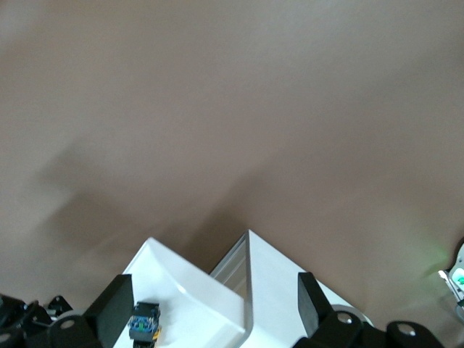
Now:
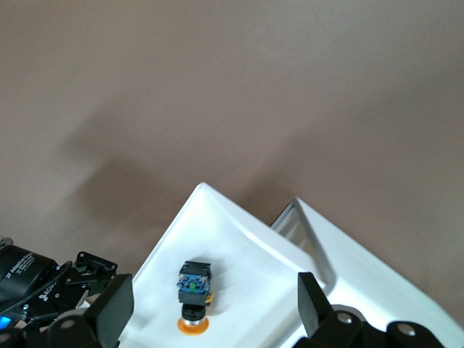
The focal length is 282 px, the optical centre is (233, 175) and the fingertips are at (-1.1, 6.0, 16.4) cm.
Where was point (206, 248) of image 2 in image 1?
[155, 290]
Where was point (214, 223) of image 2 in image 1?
[160, 272]
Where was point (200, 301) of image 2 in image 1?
[148, 338]
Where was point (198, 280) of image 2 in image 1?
[145, 321]
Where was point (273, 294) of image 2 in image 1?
[211, 332]
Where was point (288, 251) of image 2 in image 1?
[216, 301]
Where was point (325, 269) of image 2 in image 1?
[249, 315]
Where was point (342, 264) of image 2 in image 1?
[267, 306]
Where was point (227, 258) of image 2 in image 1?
[172, 299]
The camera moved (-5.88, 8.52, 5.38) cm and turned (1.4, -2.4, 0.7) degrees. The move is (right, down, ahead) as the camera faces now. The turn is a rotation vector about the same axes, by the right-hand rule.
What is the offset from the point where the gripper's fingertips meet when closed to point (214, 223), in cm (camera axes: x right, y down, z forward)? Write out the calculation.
Match in image 1: (160, 272)
Lens distortion: small
With the camera's turn undone = (160, 272) rotated by (-1.4, 2.4, -0.7) degrees = (173, 280)
Shift in y = 280 − 223 = 57 px
Pixels from centre = 280 − 175 = 105 px
Depth = (focal length × move down − pixels from centre × move ahead) / shift = (282 × 8.52 − 105 × 5.38) / 57 = (2402.64 − 564.9) / 57 = 1837.74 / 57 = 32.2 cm
Right of the camera = (x − centre x) × depth / focal length = (214 − 233) × 32.2 / 282 = -2.2 cm
Down from the camera = (y − centre y) × depth / focal length = (223 − 175) × 32.2 / 282 = 5.5 cm
Offset = (right, down, depth) − fingertips = (-2.2, 5.5, 32.2) − (-1.1, 6.0, 16.4) = (-1.1, -0.5, 15.8) cm
Between the fingers? no
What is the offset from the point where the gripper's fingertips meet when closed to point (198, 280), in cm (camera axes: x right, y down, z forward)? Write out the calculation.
Match in image 1: (145, 321)
Lens distortion: small
With the camera's turn undone = (145, 321) rotated by (-1.4, 2.4, -0.7) degrees = (159, 329)
Shift in y = 329 − 280 = 49 px
Pixels from centre = 329 − 175 = 154 px
Depth = (focal length × move down − pixels from centre × move ahead) / shift = (282 × 8.52 − 154 × 5.38) / 49 = (2402.64 − 828.52) / 49 = 1574.12 / 49 = 32.1 cm
Right of the camera ≈ -4.1 cm
Down from the camera ≈ 12.1 cm
Offset = (right, down, depth) − fingertips = (-4.1, 12.1, 32.1) − (-1.1, 6.0, 16.4) = (-3.0, 6.1, 15.7) cm
Between the fingers? no
